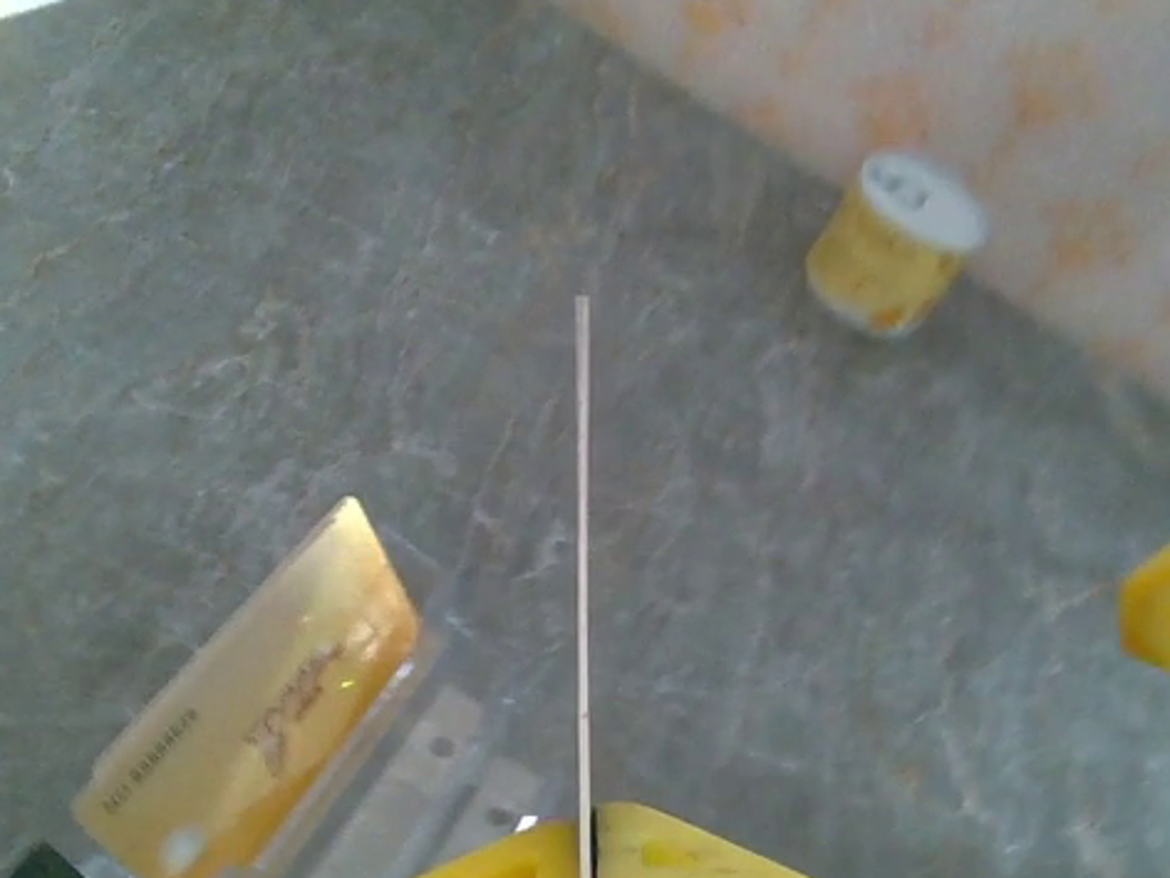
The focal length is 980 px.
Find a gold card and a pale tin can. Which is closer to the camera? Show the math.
Gold card: pixel (194, 789), depth ≈ 20.3 cm
Pale tin can: pixel (906, 231), depth ≈ 48.6 cm
Comparison: 20.3 < 48.6
Closer: gold card
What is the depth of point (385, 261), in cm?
45.0
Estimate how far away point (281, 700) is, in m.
0.222
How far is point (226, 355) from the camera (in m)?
0.392
